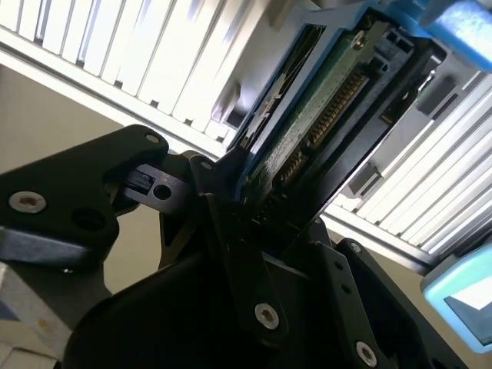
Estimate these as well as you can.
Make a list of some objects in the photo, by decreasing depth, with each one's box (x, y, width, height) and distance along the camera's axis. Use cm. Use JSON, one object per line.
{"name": "white slatted metal rack", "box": [325, 72, 167, 199], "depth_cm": 38.0}
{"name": "white slatted metal rack", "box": [0, 0, 269, 158], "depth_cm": 30.6}

